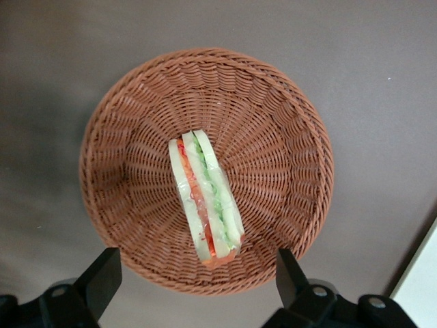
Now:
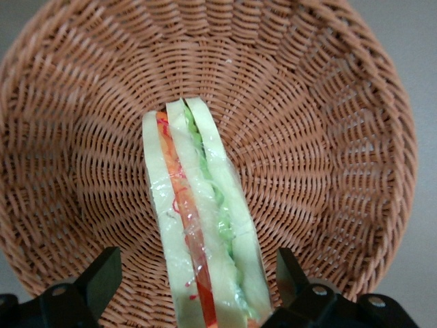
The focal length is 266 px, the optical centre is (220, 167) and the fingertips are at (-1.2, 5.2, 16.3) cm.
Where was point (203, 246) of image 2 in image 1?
[207, 216]
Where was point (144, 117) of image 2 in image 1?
[169, 143]
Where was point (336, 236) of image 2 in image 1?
[294, 209]
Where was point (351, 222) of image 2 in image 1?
[302, 199]
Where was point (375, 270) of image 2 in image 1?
[314, 228]
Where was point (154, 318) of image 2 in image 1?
[183, 265]
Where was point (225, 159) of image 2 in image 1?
[218, 168]
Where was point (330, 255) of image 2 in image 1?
[291, 221]
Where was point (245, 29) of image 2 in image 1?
[227, 84]
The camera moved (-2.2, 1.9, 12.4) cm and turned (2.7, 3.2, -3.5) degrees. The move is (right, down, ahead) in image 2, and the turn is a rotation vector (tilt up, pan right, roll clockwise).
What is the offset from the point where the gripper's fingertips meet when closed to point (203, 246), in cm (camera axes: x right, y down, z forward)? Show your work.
Same point in image 1: (207, 216)
Lens distortion: small
With the camera's turn undone = (207, 216) rotated by (-2.7, -3.2, 3.5) degrees = (188, 228)
Disparity in y = 228 − 246 = -18 px
Pixels from centre = 228 − 167 = 61 px
Depth = (focal length × move down − pixels from centre × move ahead) ÷ disparity = (266 × 1.9 − 61 × 12.4) ÷ (-18) = (505.4 − 756.4) ÷ (-18) = -251 ÷ (-18) = 13.9 cm
Right of the camera = (x − centre x) × depth ÷ focal length = (203 − 220) × 13.9 ÷ 266 = -0.9 cm
Down from the camera = (y − centre y) × depth ÷ focal length = (246 − 167) × 13.9 ÷ 266 = 4.1 cm
Offset = (right, down, depth) − fingertips = (-0.9, 4.1, 13.9) − (-1.2, 5.2, 16.3) = (0.3, -1.1, -2.4) cm
If I closed now, would that point be between the fingertips? maybe
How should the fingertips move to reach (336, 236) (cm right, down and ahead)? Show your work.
Same point in image 1: (294, 209)
Lens distortion: small
With the camera's turn undone = (294, 209) rotated by (-2.7, -3.2, 3.5) degrees = (276, 225)
Disparity in x = 276 − 336 = -60 px
Pixels from centre = 276 − 220 = 56 px
Depth = (focal length × move right − pixels from centre × move ahead) ÷ disparity = (266 × (-2.2) − 56 × 12.4) ÷ (-60) = (-585.2 − 694.4) ÷ (-60) = -1279.6 ÷ (-60) = 21.3 cm
Right of the camera = (x − centre x) × depth ÷ focal length = (336 − 220) × 21.3 ÷ 266 = 9.3 cm
Down from the camera = (y − centre y) × depth ÷ focal length = (236 − 167) × 21.3 ÷ 266 = 5.5 cm
Offset = (right, down, depth) − fingertips = (9.3, 5.5, 21.3) − (-1.2, 5.2, 16.3) = (10.5, 0.3, 5.0) cm
If I closed now, would that point be between the fingertips? no
